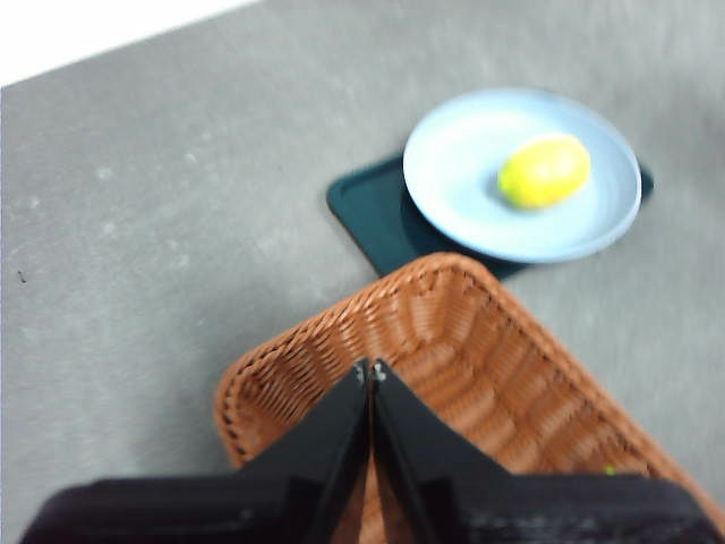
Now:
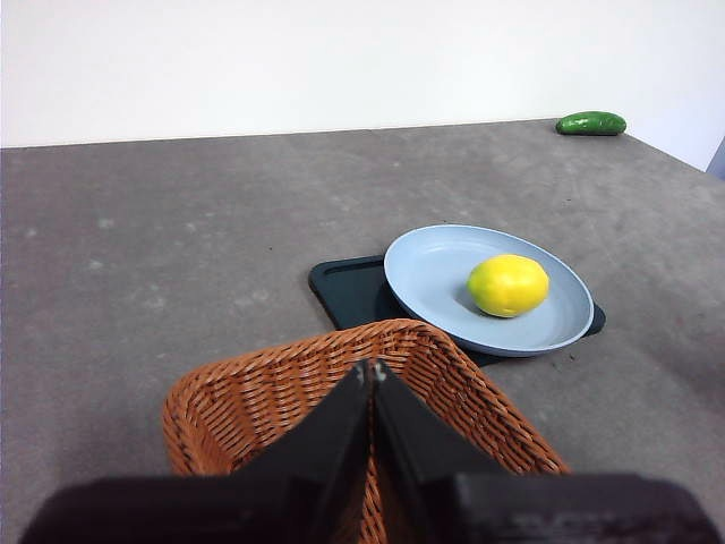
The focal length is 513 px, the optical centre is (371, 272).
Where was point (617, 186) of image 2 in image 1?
out of view
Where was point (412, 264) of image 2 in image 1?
[435, 158]
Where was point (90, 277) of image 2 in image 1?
[107, 244]
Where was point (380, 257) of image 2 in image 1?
[398, 156]
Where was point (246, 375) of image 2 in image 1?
[288, 355]
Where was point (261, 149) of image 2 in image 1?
[241, 27]
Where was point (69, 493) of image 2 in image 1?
on the gripper
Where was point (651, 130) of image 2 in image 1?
out of view
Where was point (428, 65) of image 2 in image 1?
out of view
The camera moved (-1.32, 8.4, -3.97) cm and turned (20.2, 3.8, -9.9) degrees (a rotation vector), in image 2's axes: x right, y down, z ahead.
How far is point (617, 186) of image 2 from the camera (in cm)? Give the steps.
Same point in image 1: out of view, so can't triangulate
Depth by eye ≈ 83.1 cm
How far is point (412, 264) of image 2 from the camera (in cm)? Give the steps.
Same point in image 1: (435, 158)
Lens distortion: small
Corrected for the turn = (435, 158) rotated by (-20.2, -3.8, 9.9) degrees = (403, 350)
Shift in y = 350 − 264 = 86 px
Pixels from centre = 350 − 272 = 78 px
Depth = (focal length × move down − pixels from centre × move ahead) / shift = (513 × 8.4 − 78 × (-3.97)) / 86 = (4309.2 − (-309.66)) / 86 = 4618.86 / 86 = 53.7 cm
